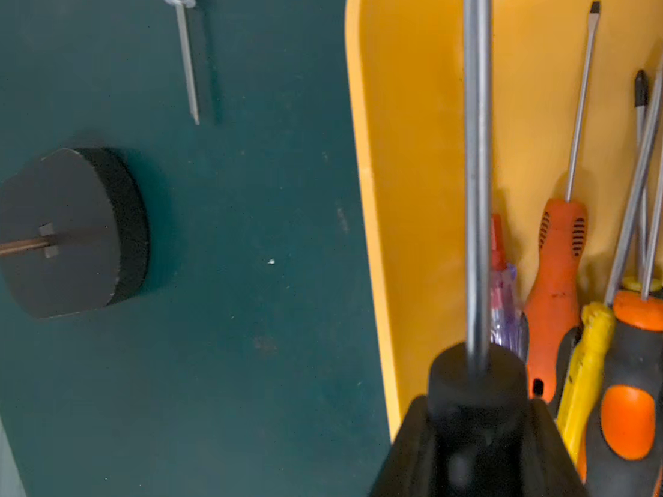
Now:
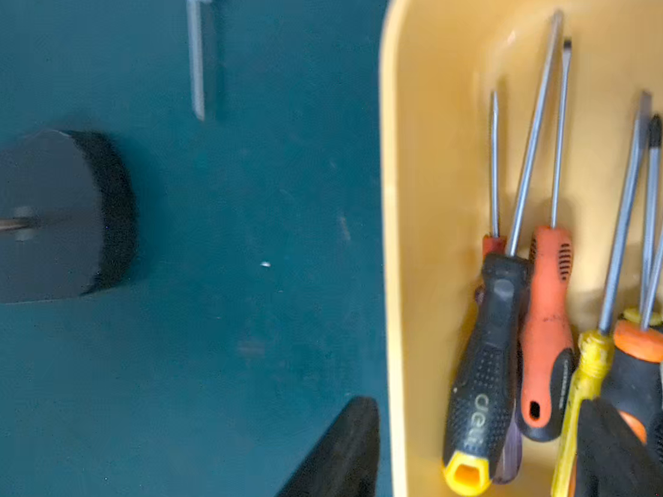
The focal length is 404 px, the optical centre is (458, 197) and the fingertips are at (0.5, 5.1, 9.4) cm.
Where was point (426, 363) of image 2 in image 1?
[422, 346]
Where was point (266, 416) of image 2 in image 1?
[286, 414]
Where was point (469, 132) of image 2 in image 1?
[454, 110]
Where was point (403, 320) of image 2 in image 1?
[391, 305]
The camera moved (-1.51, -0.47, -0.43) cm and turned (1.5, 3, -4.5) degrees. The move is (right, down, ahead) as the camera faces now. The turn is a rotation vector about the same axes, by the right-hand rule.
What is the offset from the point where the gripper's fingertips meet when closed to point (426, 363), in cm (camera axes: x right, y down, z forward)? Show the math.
Match in image 1: (422, 346)
Lens distortion: small
Without the rotation = (422, 346) rotated by (-1.5, -3, 4.5) degrees = (388, 355)
Disparity in x = 388 - 426 = -38 px
Pixels from centre = 388 - 458 = -70 px
Depth = (focal length * move right - pixels from centre * move ahead) / disparity = (404 * (-1.51) - (-70) * (-0.43)) / (-38) = (-610.04 - 30.1) / (-38) = -640.14 / (-38) = 16.8 cm
Right of the camera ~ -1.3 cm
Down from the camera ~ 6.4 cm
Offset = (right, down, depth) - fingertips = (-1.3, 6.4, 16.8) - (0.5, 5.1, 9.4) = (-1.8, 1.3, 7.4) cm
Would closing now pinch that exact spot? no
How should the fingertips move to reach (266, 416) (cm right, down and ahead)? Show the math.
Match in image 1: (286, 414)
Lens distortion: small
Without the rotation = (286, 414) rotated by (-1.5, -3, 4.5) degrees = (240, 418)
Disparity in x = 240 - 266 = -26 px
Pixels from centre = 240 - 458 = -218 px
Depth = (focal length * move right - pixels from centre * move ahead) / disparity = (404 * (-1.51) - (-218) * (-0.43)) / (-26) = (-610.04 - 93.74) / (-26) = -703.78 / (-26) = 27.1 cm
Right of the camera ~ -13.0 cm
Down from the camera ~ 13.8 cm
Offset = (right, down, depth) - fingertips = (-13.0, 13.8, 27.1) - (0.5, 5.1, 9.4) = (-13.5, 8.7, 17.7) cm
Would closing now pinch that exact spot? no
